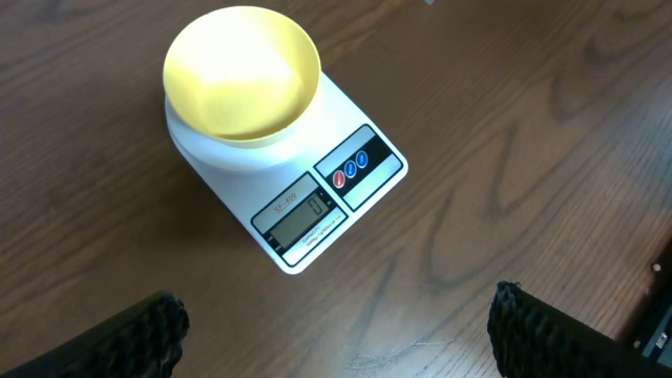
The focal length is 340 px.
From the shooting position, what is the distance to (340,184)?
0.310 meters

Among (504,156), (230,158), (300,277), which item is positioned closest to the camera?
(230,158)

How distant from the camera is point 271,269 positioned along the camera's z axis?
0.302m

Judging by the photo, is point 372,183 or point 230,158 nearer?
point 230,158

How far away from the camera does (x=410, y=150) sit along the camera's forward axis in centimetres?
34.4

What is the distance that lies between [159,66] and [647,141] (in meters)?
0.528

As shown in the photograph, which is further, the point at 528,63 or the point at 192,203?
the point at 528,63

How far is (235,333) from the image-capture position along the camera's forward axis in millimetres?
285

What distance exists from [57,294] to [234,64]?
247 mm

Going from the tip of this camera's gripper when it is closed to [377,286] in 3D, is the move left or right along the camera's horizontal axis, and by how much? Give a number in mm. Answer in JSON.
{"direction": "right", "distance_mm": 36}

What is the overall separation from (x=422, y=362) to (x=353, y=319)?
6.9cm

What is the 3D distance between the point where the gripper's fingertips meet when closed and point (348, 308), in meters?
0.215

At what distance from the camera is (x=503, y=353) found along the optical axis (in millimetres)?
90

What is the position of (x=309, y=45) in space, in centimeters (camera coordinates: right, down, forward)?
(-2.4, -11.6, 27.5)

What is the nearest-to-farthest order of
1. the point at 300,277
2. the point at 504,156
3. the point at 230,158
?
the point at 230,158 < the point at 300,277 < the point at 504,156

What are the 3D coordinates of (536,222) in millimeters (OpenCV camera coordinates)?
(194, 32, 334)

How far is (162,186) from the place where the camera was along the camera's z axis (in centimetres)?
31.4

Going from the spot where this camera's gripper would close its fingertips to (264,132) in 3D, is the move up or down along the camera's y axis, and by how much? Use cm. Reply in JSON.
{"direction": "up", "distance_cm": 8.2}

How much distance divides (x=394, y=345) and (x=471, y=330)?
2.81 inches

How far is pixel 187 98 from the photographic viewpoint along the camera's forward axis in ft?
0.903

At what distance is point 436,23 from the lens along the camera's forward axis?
0.392m

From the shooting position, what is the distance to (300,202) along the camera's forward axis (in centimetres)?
30.1

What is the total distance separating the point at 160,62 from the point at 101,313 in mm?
245

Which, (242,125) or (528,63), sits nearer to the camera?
(242,125)

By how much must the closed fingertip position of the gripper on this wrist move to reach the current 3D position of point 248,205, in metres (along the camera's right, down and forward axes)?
(-0.077, -0.020, 0.198)

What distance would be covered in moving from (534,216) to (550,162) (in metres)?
0.065

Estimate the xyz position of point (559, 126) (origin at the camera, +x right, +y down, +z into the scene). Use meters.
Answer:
(0.239, -0.068, 0.367)
